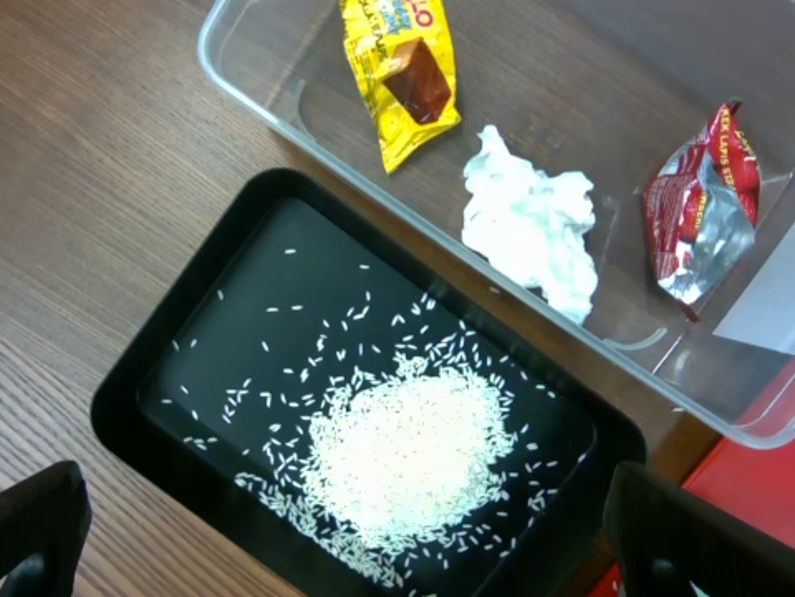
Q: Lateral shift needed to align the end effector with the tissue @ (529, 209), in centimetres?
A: right 9.7
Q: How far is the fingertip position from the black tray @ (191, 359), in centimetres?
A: 25.9
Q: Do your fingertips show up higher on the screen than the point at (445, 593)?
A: yes
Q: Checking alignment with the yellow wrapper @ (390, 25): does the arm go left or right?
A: right
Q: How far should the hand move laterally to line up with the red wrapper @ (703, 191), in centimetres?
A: right 18.3
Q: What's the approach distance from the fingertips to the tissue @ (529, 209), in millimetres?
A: 217
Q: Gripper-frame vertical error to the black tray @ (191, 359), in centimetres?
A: down 10.8
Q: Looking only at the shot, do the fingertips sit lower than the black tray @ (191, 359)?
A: yes
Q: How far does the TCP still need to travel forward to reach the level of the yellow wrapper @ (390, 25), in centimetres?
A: 23.4
